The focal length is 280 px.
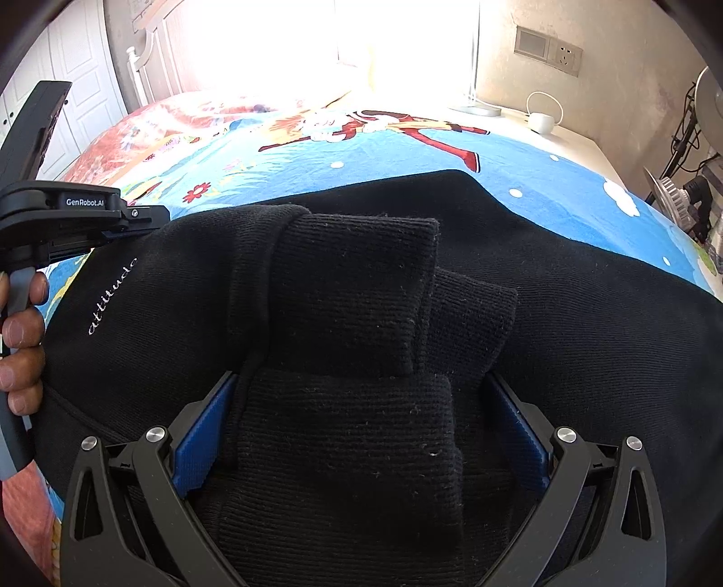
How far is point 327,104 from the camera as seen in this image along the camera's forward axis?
420 millimetres

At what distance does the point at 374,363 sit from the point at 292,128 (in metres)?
0.359

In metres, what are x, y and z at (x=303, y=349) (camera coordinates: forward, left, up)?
(0.103, 0.023, -0.019)

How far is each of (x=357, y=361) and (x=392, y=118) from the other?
0.348 metres

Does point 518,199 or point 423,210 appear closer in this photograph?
point 423,210

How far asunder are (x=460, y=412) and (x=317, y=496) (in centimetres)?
6.2

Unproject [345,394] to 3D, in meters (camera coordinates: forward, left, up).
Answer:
(0.096, 0.007, -0.034)

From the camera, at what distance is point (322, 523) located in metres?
0.067

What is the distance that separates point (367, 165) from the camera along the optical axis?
0.776ft

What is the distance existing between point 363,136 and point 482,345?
27.4cm

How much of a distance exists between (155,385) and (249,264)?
0.250 feet

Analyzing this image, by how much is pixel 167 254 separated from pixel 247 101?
523 mm

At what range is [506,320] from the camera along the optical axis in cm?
10.6

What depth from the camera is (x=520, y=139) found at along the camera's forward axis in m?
0.358

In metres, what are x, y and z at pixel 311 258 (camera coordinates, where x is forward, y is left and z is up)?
(0.103, 0.020, 0.016)

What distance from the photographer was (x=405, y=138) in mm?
274

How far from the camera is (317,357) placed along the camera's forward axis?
0.335 ft

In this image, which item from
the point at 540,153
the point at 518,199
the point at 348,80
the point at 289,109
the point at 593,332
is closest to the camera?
the point at 593,332

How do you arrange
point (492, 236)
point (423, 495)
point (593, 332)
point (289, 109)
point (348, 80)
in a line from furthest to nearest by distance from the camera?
point (348, 80), point (289, 109), point (492, 236), point (593, 332), point (423, 495)

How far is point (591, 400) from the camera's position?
0.269 feet

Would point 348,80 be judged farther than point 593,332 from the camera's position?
Yes

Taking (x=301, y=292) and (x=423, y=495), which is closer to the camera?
(x=423, y=495)

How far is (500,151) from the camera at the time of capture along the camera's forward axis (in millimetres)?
257
